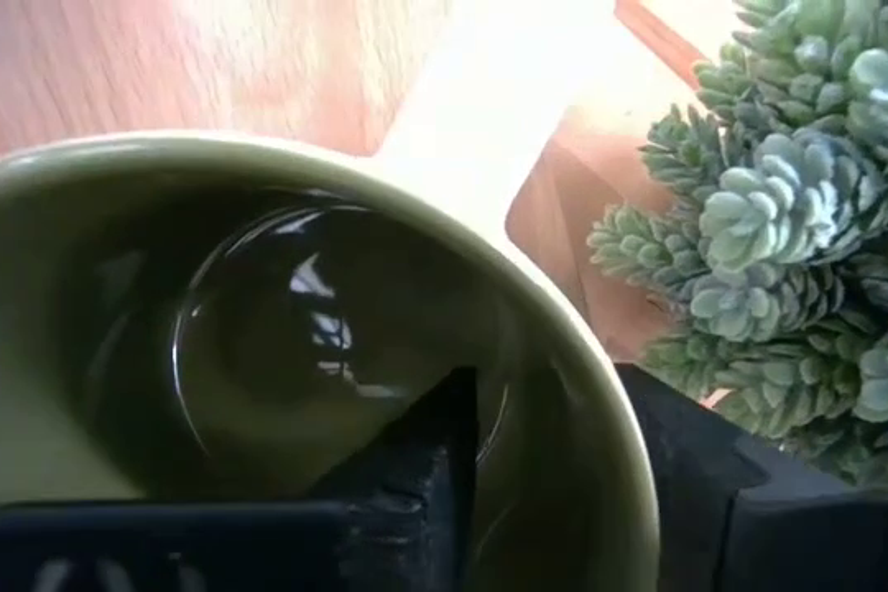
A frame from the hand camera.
alignment move for the spiky potted plant? A rough figure will do.
5 cm right, then 5 cm up
